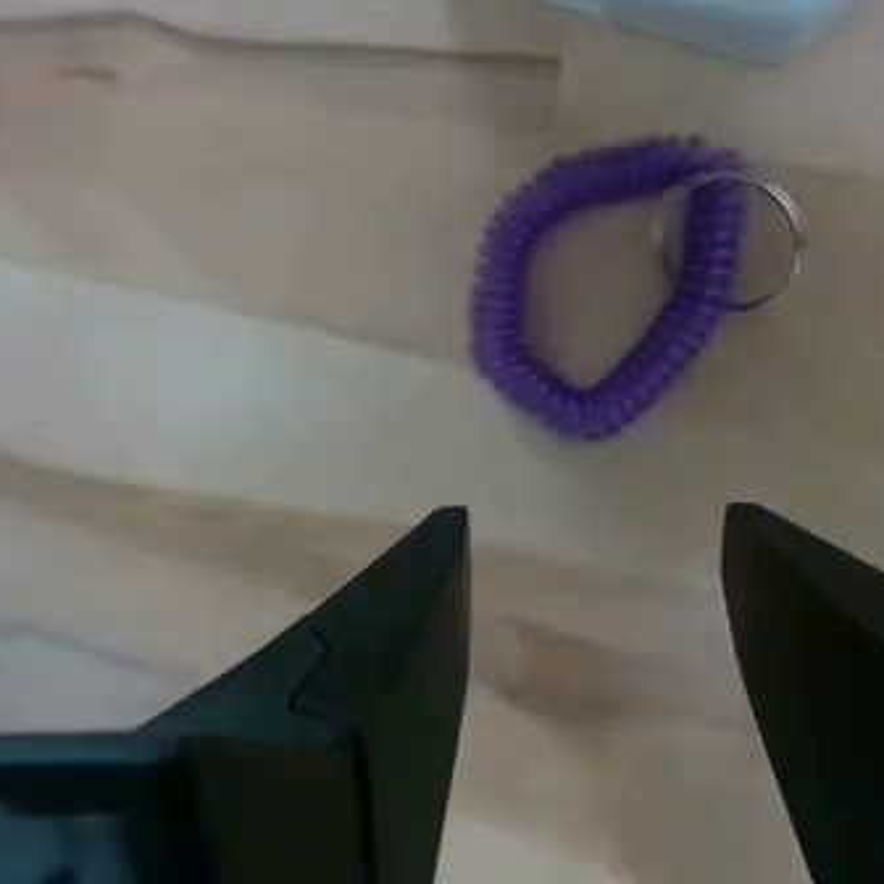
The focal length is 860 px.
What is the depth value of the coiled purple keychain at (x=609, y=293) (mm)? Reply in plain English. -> Around 150 mm.
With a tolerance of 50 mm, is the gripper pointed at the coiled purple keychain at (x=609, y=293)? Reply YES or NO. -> YES
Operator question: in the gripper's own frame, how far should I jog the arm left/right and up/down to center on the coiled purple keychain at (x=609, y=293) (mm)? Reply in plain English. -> It's 3 mm right and 22 mm up in the gripper's frame.
